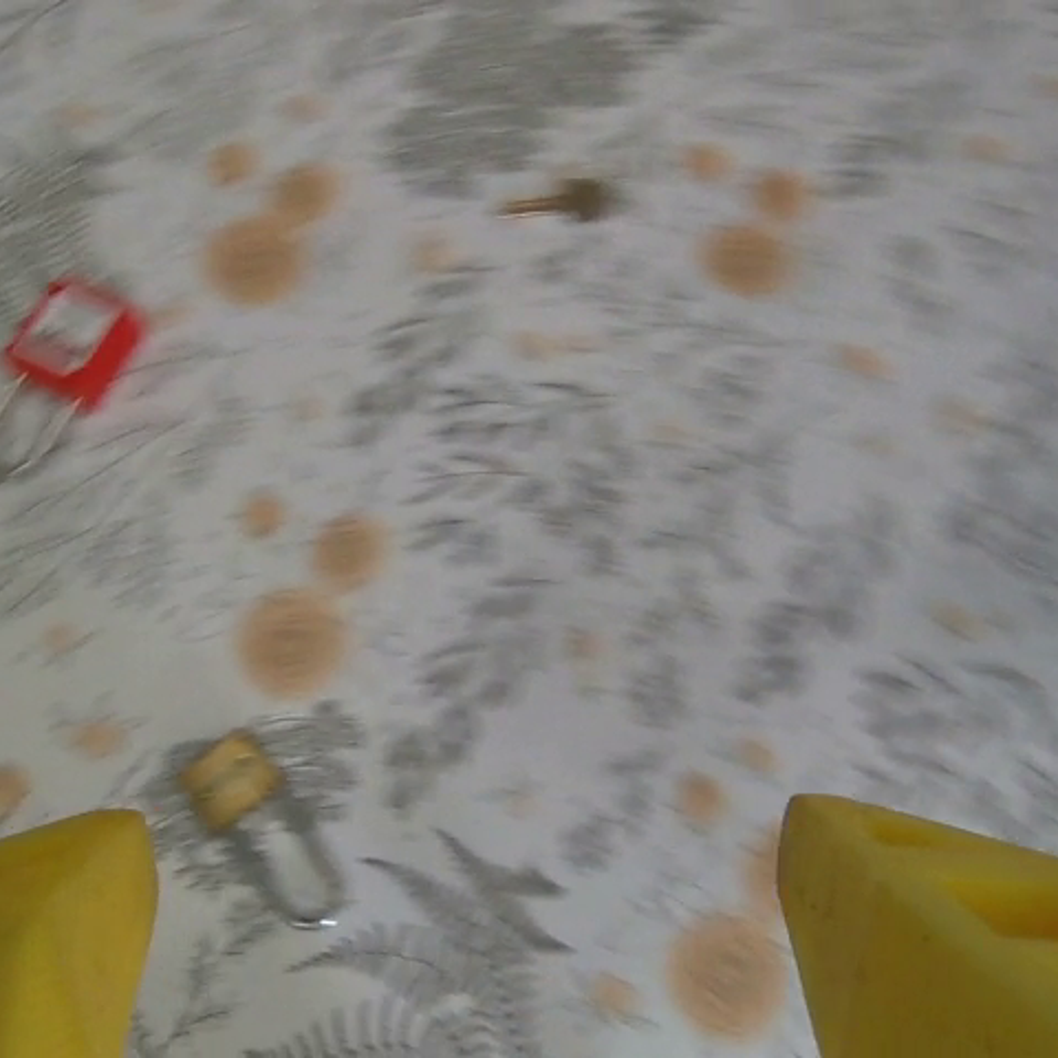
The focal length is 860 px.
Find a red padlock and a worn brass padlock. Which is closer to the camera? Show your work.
Red padlock: pixel (80, 336), depth ~ 34.7 cm
Worn brass padlock: pixel (239, 787), depth ~ 30.3 cm
Compare the depths: 30.3 < 34.7
Closer to the camera: worn brass padlock
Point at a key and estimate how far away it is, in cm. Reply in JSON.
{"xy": [585, 199], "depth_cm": 39.4}
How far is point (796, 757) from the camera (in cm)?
31.8
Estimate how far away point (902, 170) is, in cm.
40.2
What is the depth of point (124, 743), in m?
0.32
